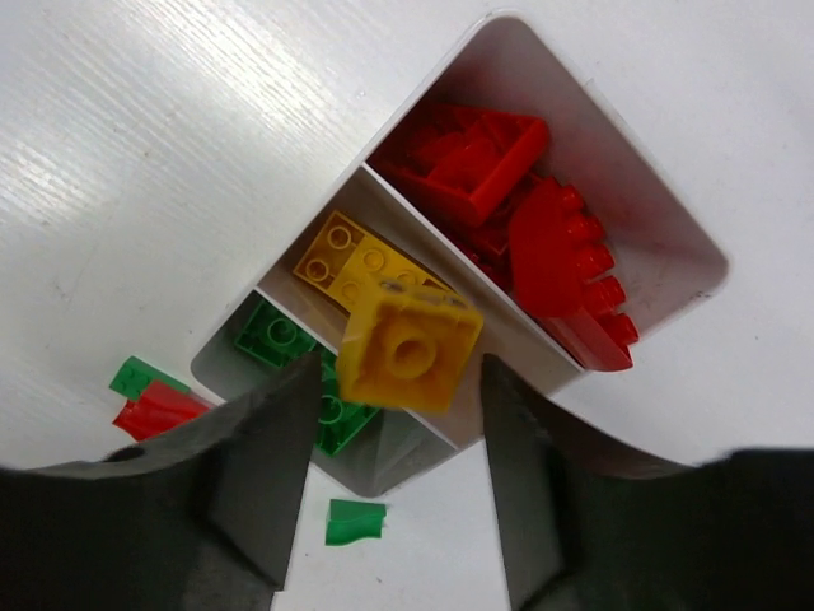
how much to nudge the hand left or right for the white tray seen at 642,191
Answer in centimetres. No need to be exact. Right: 7 cm.
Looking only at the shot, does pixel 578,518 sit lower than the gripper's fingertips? Yes.
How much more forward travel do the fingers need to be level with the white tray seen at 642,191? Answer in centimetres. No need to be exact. 3 cm.
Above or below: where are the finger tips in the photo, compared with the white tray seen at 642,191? Below.
